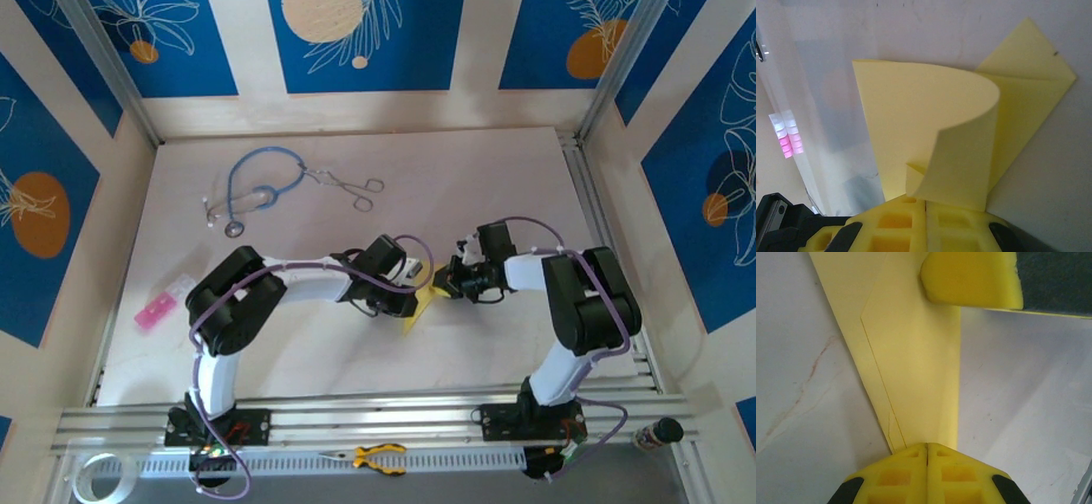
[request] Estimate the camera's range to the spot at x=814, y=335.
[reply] Around 66mm.
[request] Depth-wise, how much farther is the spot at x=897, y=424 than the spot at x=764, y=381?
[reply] It's 25mm farther away.
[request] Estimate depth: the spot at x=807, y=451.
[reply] About 69mm from the camera.
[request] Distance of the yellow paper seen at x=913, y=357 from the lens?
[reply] Approximately 86mm.
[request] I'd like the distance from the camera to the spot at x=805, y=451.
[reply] Around 68mm.
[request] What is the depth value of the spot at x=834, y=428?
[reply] Around 73mm.
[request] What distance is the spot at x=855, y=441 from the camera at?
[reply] It's 77mm away.
